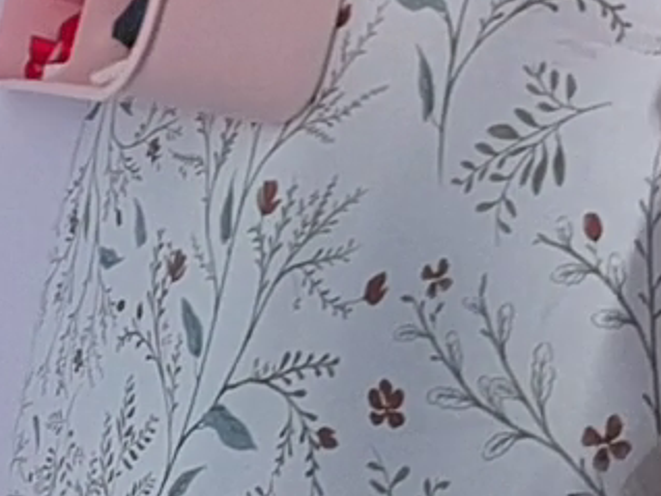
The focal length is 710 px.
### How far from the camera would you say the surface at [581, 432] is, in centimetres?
Estimated at 17.7 centimetres.

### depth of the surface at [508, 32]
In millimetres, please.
212 millimetres from the camera.

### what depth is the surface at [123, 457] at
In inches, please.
It's about 14.2 inches away.

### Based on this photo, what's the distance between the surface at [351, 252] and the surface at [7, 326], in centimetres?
~33.0 centimetres

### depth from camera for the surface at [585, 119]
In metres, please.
About 0.188 metres.

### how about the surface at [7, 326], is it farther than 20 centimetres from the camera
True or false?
true

